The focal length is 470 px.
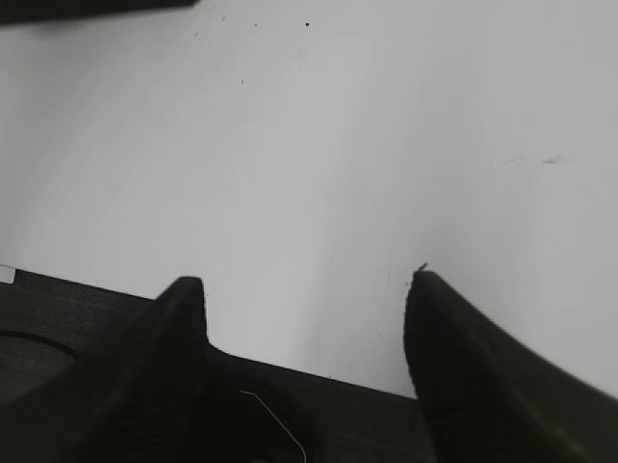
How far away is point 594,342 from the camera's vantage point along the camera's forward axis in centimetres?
30.5

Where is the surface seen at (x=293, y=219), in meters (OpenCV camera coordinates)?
(-0.013, 0.004, 0.344)

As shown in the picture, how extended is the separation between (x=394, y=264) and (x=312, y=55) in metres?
0.177

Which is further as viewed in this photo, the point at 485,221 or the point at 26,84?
the point at 26,84

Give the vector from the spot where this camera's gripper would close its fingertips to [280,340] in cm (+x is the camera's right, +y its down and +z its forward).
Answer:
(-2.0, 6.1, 20.3)

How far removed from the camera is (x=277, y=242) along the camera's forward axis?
34.1cm

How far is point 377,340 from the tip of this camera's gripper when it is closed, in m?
0.210

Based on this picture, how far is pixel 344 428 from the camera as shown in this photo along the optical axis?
0.953 m

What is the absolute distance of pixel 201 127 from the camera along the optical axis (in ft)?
1.214

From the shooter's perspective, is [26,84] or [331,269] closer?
[331,269]

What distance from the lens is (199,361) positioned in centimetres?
11.3

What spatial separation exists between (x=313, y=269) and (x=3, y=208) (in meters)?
0.246

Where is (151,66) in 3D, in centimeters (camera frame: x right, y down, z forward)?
(-13.0, -12.0, 38.7)

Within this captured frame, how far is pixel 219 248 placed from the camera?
13.56 inches

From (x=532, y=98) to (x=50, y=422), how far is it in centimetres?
36.4

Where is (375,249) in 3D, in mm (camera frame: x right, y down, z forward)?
(45, 25, 333)

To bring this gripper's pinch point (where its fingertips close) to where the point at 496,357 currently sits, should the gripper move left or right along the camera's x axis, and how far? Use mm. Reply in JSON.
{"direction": "right", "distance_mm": 32}

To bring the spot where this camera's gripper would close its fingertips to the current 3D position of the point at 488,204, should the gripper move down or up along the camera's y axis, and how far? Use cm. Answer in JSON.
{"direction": "up", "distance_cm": 3.3}

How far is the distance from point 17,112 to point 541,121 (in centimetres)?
40.7

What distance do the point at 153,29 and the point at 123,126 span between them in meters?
0.088

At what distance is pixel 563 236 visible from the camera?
323 millimetres

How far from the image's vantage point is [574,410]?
0.213 ft

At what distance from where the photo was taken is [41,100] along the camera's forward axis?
0.390 meters
